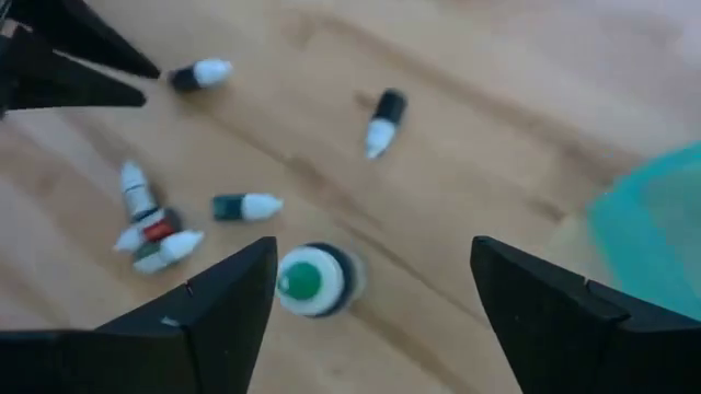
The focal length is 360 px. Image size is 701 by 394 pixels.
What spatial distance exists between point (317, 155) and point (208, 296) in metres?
0.198

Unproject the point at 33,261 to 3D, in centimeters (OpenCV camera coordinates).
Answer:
(-24.7, 5.2, 27.7)

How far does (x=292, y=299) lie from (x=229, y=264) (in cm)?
6.0

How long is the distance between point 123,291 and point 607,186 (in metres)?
0.341

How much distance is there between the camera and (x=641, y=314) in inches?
2.49

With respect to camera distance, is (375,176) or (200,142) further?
(200,142)

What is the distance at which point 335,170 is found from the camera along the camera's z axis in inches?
10.04

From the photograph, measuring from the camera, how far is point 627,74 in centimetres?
23.8

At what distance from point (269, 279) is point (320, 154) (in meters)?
0.171

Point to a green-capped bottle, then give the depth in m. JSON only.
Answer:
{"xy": [312, 280], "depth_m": 0.140}

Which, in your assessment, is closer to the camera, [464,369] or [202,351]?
[202,351]

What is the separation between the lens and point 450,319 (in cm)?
22.2

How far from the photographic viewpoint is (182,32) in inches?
11.91

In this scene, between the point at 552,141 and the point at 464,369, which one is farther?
the point at 552,141

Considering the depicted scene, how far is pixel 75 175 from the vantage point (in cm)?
28.8

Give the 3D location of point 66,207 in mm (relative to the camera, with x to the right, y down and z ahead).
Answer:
(-226, 10, 283)

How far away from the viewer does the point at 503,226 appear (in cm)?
23.0

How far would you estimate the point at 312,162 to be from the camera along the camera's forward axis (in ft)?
0.849
